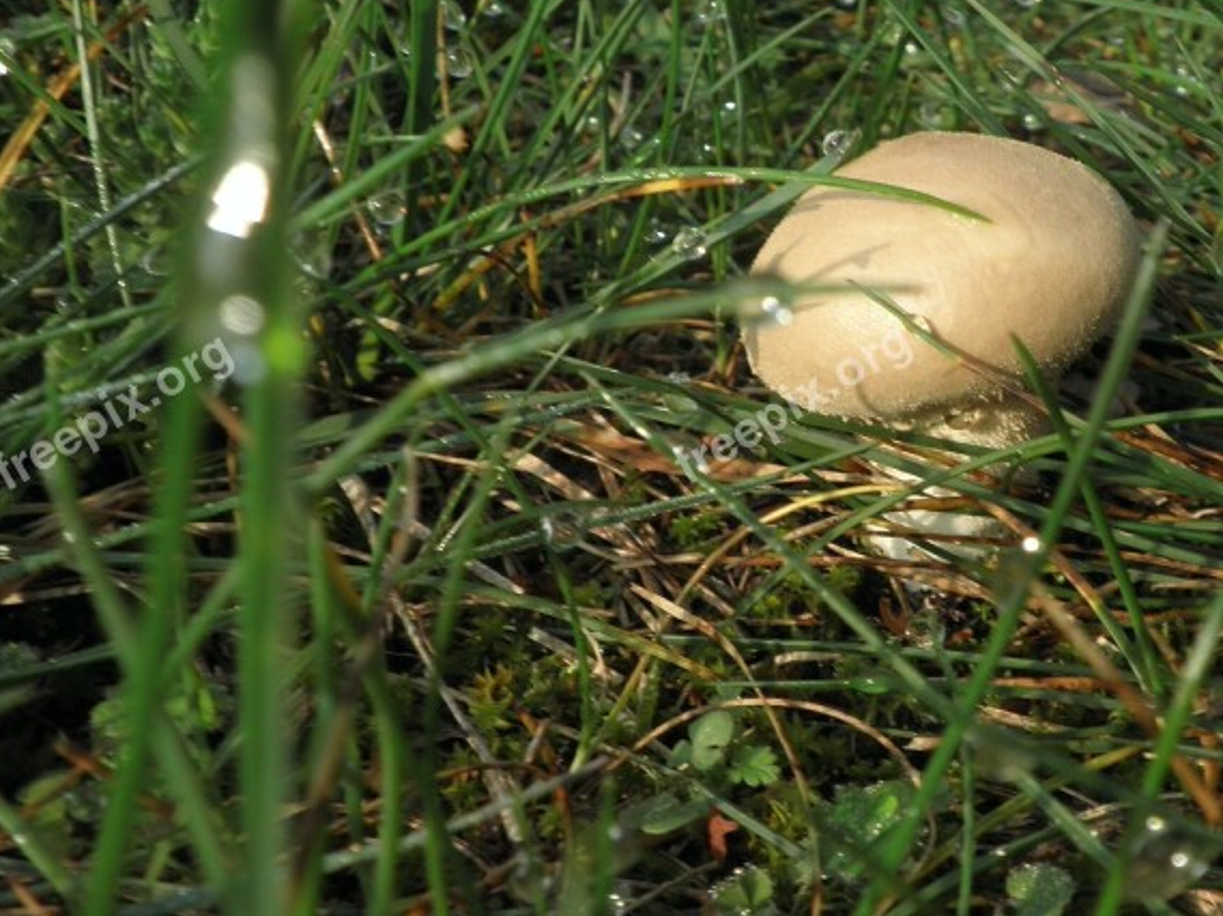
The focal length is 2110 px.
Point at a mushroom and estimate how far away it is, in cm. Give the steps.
Location: (942, 287)
Opposite edges: (753, 364), (1127, 213)
Apparent size = sqrt((1127 - 753)**2 + (364 - 213)**2) = 403 px
Physical size ~ 4.2 cm
Depth = focal length * physical size / apparent size = 2110 * 4.2 / 403 = 22.0 cm
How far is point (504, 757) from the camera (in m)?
0.213
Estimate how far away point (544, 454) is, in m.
0.246
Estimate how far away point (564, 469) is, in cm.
24.8
